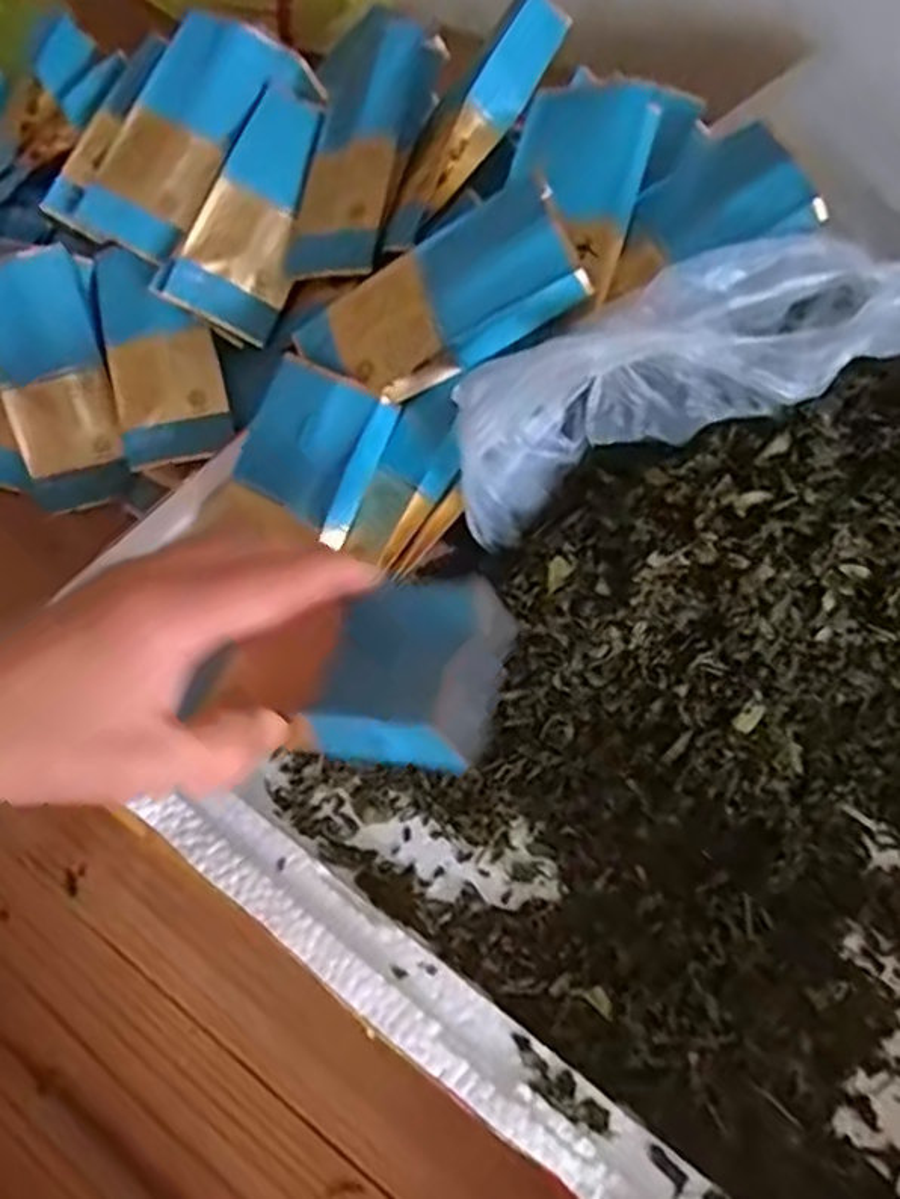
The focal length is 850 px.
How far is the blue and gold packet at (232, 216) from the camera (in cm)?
43.4
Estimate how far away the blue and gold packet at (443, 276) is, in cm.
35.8
